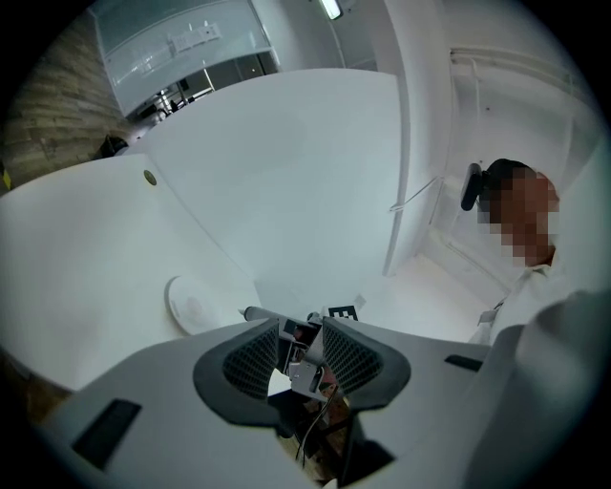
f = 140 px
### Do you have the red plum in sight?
no

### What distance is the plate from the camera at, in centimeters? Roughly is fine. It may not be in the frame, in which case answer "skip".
28 centimeters

